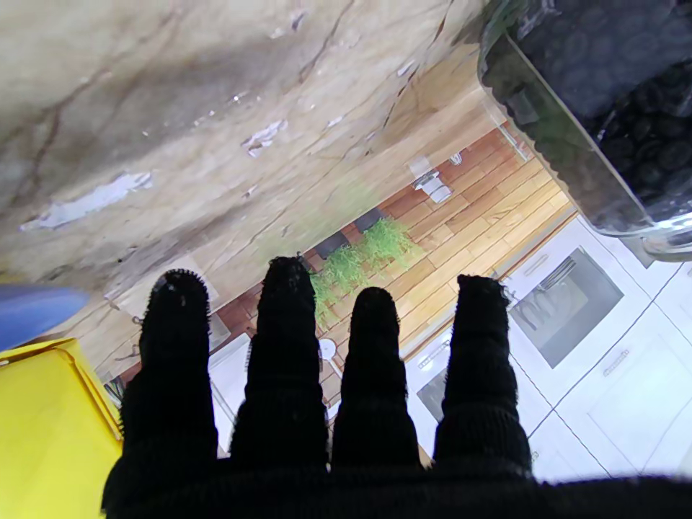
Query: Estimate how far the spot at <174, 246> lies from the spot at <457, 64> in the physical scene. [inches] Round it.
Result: 7 in
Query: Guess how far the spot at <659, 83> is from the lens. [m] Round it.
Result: 0.14 m
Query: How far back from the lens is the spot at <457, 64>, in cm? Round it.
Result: 21 cm
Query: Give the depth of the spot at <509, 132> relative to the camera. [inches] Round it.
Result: 31 in
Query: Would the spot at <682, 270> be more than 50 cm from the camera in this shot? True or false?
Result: True
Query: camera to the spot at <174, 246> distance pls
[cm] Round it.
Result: 18 cm
